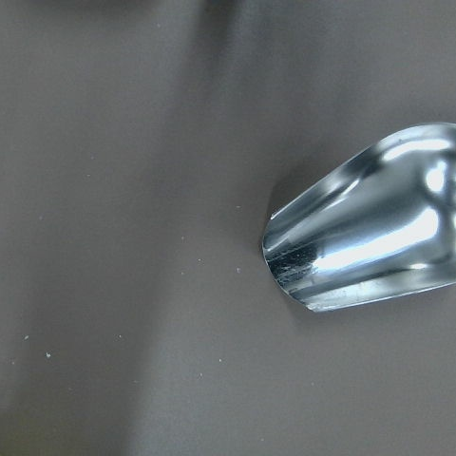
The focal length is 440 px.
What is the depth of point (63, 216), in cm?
30.2
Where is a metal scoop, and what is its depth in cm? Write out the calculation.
Position in the image: (391, 225)
Edges: (364, 150), (395, 296)
Apparent span = √((395 - 364)² + (296 - 150)²) = 149 px
Actual span ≈ 9.6 cm
Depth = focal length × actual span / apparent span = 440 × 9.6 / 149 = 28.3 cm
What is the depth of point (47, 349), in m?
0.303
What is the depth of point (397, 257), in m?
0.279
